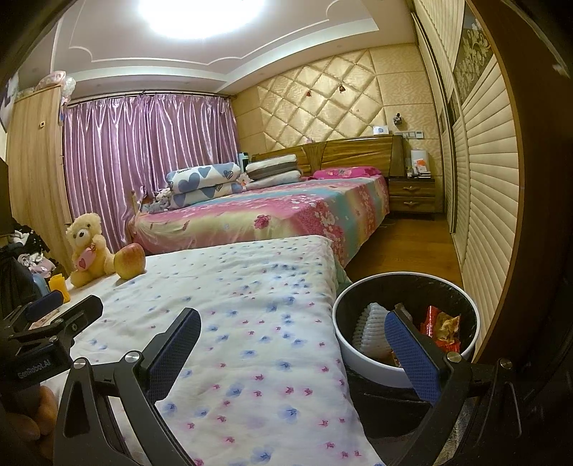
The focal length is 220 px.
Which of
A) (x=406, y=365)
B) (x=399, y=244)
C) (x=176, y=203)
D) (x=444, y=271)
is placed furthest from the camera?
(x=176, y=203)

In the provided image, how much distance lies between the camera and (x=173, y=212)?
5.165ft

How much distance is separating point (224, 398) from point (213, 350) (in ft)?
0.22

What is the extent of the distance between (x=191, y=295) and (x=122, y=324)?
13.2cm

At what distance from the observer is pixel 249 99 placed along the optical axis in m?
3.01

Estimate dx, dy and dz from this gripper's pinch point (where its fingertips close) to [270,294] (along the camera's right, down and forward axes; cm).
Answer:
(-2.9, 2.8, 16.3)

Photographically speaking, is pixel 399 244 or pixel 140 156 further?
pixel 140 156

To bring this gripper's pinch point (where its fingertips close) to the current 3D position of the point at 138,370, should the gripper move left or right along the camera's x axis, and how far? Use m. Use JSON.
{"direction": "left", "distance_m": 0.056}

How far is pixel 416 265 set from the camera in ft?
4.05

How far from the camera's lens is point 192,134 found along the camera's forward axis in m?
2.69

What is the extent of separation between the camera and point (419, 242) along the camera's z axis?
1.53 metres

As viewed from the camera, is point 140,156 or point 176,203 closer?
point 176,203

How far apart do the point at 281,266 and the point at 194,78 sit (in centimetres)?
327.1

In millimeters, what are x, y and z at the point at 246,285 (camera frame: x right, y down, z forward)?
(-69, 60, 333)

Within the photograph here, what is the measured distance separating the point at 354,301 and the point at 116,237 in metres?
2.72

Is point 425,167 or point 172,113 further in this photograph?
point 172,113

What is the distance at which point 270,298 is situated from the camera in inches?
11.12

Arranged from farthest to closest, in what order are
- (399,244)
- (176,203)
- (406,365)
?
(176,203)
(399,244)
(406,365)

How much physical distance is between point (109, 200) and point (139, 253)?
90.74 inches

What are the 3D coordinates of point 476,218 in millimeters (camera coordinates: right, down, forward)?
(875, -131, 763)

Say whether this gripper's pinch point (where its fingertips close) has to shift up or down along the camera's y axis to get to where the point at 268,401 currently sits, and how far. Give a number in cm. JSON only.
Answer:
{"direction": "down", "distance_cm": 8.6}

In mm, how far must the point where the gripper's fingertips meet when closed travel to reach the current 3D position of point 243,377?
100

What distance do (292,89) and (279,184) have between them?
169.5 cm

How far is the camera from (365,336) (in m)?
0.28

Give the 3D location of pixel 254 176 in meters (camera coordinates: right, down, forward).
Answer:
(-0.372, -0.707, 2.158)

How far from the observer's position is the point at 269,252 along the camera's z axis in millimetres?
454

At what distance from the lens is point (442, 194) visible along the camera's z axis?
6.805 ft
